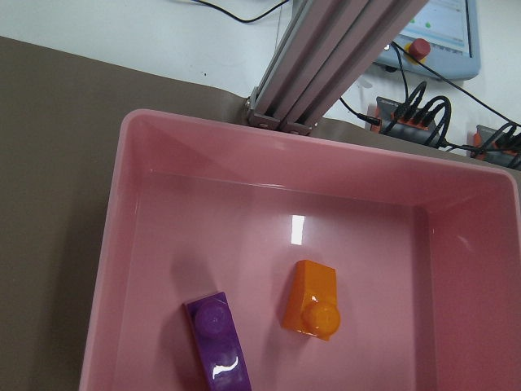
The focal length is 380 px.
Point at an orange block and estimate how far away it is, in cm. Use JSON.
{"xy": [312, 314], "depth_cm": 30.1}
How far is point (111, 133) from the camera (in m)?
0.35
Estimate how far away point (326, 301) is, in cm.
31.3
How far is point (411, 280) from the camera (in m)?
0.39
